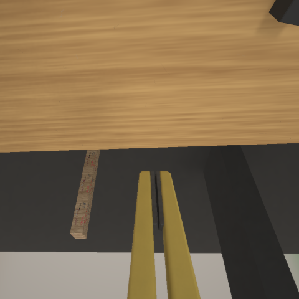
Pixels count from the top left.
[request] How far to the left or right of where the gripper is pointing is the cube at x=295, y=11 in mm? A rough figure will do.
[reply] right: 88
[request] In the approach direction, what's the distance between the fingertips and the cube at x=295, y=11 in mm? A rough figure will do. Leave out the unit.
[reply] 90
